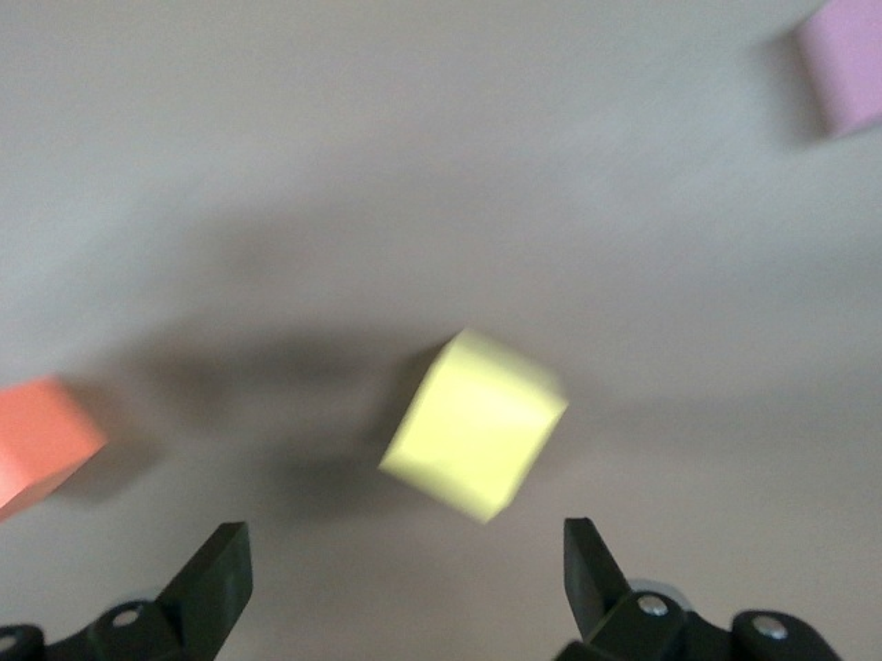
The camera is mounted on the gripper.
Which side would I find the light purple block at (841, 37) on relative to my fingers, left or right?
right
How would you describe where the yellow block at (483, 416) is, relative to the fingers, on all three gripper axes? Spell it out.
three centimetres to the right / one centimetre up / eight centimetres forward
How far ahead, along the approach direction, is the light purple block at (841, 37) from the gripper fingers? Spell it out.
ten centimetres
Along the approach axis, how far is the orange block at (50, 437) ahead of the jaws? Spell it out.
sixteen centimetres
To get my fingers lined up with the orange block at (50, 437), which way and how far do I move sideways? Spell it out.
twenty-three centimetres to the left
